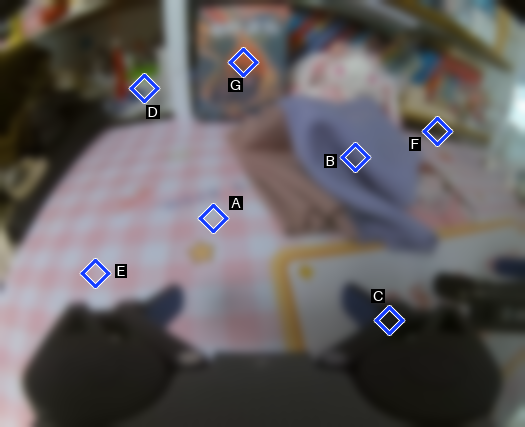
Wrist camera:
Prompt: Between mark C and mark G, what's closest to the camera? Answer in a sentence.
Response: Mark C sits closer.

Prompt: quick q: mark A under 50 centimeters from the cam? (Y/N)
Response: Y

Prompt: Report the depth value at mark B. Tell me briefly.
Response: Looks like 21 centimeters.

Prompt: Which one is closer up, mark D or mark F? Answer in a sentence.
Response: Mark D is in front.

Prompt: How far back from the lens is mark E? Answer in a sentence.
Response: It's 19 centimeters away.

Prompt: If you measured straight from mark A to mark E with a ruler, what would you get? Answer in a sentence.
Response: I get 14 centimeters.

